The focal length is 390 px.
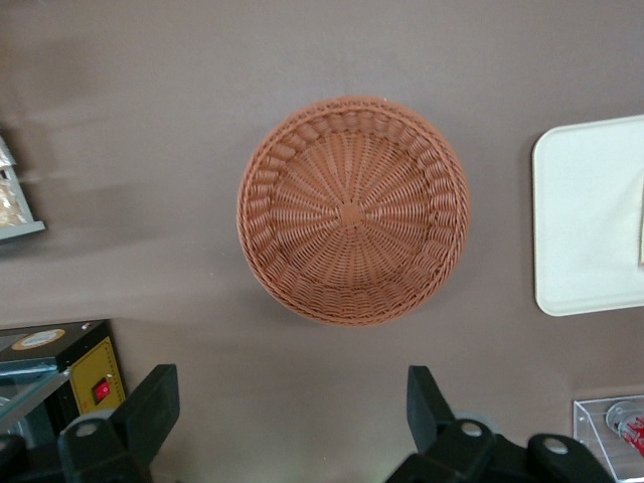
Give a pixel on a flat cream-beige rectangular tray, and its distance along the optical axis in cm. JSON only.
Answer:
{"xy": [589, 215], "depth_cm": 53.5}

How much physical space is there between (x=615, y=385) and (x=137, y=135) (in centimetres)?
79.1

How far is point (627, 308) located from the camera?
0.565 meters

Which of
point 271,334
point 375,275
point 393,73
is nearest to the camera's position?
point 393,73

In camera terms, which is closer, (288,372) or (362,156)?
(362,156)

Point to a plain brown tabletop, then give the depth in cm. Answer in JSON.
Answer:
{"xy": [152, 121], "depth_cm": 52.1}

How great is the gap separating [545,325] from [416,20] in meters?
0.462

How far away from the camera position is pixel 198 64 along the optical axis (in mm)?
503

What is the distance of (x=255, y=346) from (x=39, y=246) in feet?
1.136

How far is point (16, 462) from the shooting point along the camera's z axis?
9.6 cm

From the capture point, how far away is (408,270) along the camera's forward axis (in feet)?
1.772

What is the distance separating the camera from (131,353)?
60.1 cm

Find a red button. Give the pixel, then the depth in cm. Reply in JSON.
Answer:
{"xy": [102, 390], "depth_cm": 55.6}

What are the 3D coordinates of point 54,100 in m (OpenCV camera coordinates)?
(-0.360, -0.196, 0.518)

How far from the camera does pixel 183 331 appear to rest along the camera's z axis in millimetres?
590

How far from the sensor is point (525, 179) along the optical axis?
1.728 ft

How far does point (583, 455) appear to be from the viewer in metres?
0.093

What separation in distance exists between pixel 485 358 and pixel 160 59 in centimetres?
62.1

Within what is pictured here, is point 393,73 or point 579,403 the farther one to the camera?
point 579,403

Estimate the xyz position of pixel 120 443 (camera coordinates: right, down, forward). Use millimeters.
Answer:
(-54, 52, 103)
